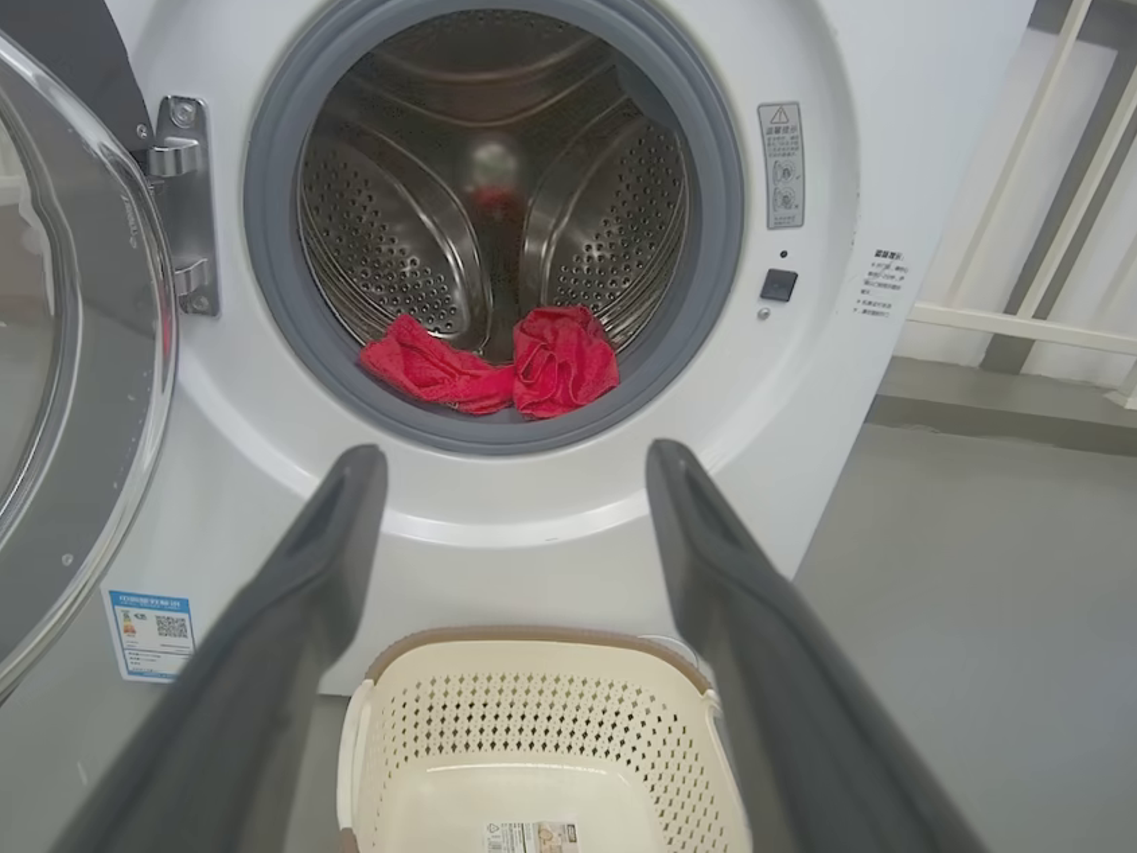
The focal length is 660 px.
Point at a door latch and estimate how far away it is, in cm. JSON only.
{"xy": [182, 189], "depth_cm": 41.5}
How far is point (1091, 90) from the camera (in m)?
1.285
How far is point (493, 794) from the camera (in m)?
0.589
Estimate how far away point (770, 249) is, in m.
0.457
